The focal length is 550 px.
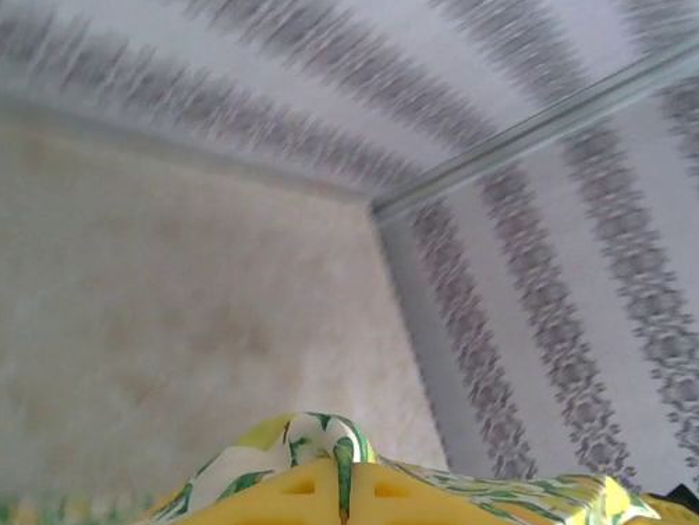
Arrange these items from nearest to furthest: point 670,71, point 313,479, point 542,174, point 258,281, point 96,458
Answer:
point 313,479 < point 96,458 < point 258,281 < point 670,71 < point 542,174

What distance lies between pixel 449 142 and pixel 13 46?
0.578 meters

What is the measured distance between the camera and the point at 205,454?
1.594ft

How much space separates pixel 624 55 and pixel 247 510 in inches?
31.76

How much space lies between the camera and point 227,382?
54.0 cm

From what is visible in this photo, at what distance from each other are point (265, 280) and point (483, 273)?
390 mm

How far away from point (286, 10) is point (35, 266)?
0.963ft

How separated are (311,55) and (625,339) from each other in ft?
1.850

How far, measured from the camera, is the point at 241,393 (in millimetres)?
548

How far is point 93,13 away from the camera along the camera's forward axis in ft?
1.344

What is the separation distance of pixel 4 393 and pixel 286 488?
380mm

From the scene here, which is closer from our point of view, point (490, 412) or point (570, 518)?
point (570, 518)

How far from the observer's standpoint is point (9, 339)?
15.37 inches

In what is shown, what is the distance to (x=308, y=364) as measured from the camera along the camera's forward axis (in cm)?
64.9

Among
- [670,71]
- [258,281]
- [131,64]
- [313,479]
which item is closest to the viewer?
[313,479]

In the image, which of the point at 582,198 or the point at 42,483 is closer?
the point at 42,483

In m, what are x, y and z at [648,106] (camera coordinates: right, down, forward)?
(0.407, -0.212, 0.759)

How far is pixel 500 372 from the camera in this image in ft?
2.798

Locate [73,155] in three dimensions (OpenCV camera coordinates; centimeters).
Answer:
(-25.1, -9.7, 49.7)

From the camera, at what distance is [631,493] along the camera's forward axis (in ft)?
1.117

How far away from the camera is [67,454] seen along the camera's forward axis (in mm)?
391

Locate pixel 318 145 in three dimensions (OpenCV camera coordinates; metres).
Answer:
(-0.040, -0.150, 0.715)

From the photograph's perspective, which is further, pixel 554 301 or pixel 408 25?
pixel 554 301
